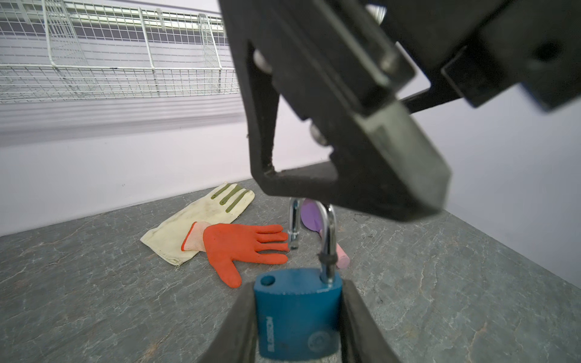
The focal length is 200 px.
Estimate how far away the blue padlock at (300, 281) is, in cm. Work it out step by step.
Actual size ≈ 3.7 cm
Endpoints: (254, 285), (340, 278)
Apparent size = sqrt((340 - 254)^2 + (285 - 278)^2) = 86 px
Depth = focal length * actual size / apparent size = 200 * 3.7 / 86 = 8.6 cm
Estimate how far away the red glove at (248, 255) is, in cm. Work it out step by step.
Actual size ≈ 15.0 cm
Endpoints: (207, 255), (286, 255)
Apparent size = 286 - 207 = 79 px
Depth = focal length * actual size / apparent size = 200 * 15.0 / 79 = 38.0 cm
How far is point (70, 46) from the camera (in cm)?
37.4
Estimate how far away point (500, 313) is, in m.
0.332
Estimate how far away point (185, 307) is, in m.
0.321
